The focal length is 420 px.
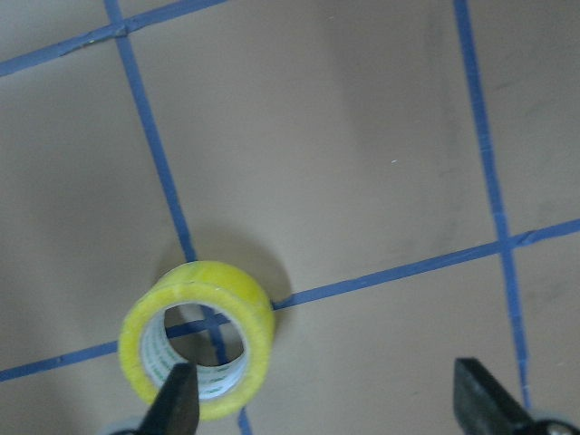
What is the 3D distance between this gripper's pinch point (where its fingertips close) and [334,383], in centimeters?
22.1

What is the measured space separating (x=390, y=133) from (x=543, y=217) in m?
0.138

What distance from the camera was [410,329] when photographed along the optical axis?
35.1cm

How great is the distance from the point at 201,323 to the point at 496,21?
0.326 m

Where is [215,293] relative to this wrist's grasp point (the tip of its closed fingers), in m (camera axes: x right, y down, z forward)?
(-0.066, -0.004, 0.137)

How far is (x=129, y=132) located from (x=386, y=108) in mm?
197

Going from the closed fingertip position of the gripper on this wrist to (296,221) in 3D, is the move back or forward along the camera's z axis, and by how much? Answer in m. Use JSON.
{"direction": "forward", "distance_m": 0.175}

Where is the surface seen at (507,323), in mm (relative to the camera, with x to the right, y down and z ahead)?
(178, 88, 347)

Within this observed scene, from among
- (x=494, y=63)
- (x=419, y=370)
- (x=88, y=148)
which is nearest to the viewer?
(x=494, y=63)

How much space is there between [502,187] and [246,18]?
0.231 m

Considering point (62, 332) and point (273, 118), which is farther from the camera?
point (62, 332)

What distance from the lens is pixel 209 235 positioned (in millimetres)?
340

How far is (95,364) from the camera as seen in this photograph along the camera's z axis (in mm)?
367

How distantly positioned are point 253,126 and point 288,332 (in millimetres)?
172

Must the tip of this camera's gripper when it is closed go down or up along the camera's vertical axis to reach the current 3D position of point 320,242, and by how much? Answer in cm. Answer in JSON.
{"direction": "up", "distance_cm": 3.8}

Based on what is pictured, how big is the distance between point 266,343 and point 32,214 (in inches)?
8.54

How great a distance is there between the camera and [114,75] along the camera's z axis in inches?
12.49

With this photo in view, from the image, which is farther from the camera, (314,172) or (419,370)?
(419,370)

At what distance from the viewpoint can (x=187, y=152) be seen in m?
0.327

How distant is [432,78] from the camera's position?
0.311 meters

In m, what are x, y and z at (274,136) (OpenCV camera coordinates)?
(-0.014, -0.062, 0.322)

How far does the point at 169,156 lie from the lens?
0.328m

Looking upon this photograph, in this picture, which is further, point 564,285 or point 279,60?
point 564,285

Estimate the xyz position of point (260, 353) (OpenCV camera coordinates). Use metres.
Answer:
(-0.023, 0.099, 0.306)

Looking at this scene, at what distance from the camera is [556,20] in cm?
30.0

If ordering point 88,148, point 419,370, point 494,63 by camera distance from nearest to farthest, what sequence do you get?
point 494,63 < point 88,148 < point 419,370

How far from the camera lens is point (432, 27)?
0.304m
